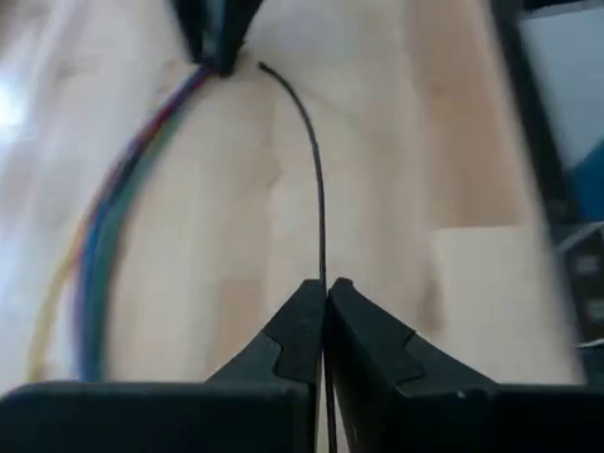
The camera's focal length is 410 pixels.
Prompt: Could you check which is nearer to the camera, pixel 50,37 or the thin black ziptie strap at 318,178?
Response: The thin black ziptie strap at 318,178

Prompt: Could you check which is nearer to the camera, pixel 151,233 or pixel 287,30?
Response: Pixel 151,233

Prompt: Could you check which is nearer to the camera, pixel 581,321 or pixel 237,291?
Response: Pixel 581,321

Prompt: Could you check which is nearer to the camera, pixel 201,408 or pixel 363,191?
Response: Pixel 201,408

